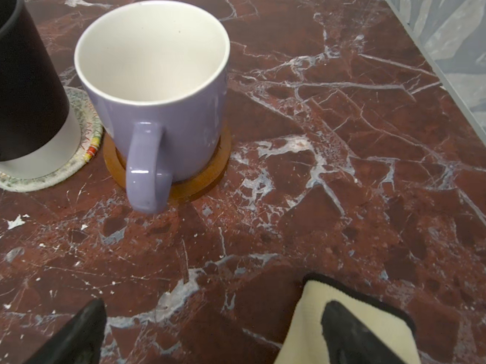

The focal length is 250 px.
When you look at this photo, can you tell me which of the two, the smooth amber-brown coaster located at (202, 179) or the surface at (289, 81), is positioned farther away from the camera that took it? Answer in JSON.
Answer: {"estimate": "surface at (289, 81)"}
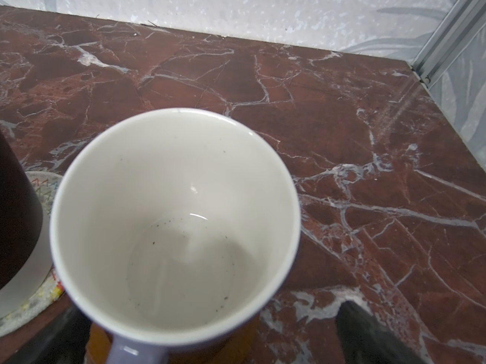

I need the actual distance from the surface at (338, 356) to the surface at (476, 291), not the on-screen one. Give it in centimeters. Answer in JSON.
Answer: {"estimate_cm": 12.1}
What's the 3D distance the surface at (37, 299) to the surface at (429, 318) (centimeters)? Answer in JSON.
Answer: {"estimate_cm": 24.7}
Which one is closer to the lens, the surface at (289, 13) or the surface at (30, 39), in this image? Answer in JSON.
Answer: {"estimate": "surface at (30, 39)"}
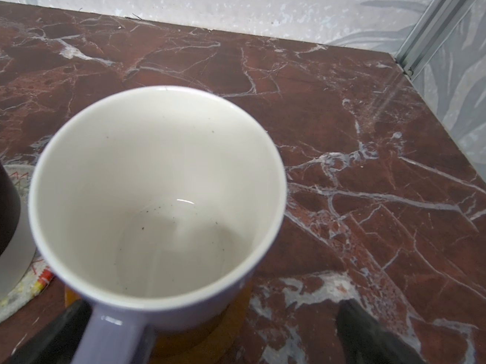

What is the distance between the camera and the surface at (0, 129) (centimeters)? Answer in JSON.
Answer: {"estimate_cm": 18.6}
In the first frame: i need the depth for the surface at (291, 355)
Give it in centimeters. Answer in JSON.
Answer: {"estimate_cm": 14.3}
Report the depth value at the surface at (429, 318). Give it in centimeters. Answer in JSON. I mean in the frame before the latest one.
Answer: {"estimate_cm": 18.7}
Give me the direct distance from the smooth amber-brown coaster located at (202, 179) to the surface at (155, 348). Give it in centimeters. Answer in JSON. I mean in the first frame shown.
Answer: {"estimate_cm": 10.7}
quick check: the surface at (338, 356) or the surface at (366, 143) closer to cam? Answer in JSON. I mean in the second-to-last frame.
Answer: {"estimate": "surface at (338, 356)"}
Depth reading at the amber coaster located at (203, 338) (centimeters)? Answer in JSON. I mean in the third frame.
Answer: {"estimate_cm": 13.4}
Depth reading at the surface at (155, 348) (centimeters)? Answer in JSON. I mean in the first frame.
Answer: {"estimate_cm": 15.1}
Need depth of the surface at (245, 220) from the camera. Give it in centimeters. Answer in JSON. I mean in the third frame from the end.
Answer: {"estimate_cm": 19.5}
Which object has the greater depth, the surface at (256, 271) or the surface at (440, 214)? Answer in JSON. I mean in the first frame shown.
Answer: {"estimate": "surface at (440, 214)"}
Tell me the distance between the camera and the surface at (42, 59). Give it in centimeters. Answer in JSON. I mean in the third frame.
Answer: {"estimate_cm": 24.4}
